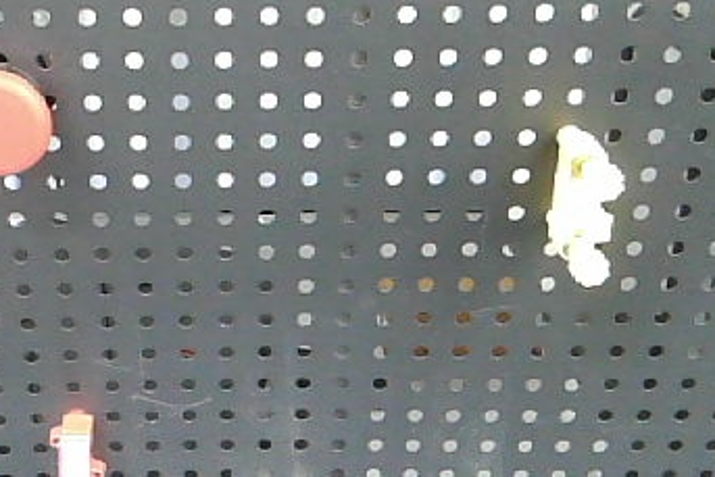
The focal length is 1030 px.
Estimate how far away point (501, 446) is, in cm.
43.7
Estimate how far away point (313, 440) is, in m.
0.44
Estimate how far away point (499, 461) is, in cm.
44.1
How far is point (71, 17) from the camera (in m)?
0.35
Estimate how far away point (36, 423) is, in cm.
43.1
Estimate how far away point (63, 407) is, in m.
0.43
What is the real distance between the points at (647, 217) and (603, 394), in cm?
8.2
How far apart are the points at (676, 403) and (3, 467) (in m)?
0.29
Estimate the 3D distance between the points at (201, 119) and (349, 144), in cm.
5.5
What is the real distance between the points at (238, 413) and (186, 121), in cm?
13.3
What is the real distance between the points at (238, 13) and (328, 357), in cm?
14.8
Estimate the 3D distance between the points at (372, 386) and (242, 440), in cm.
6.0
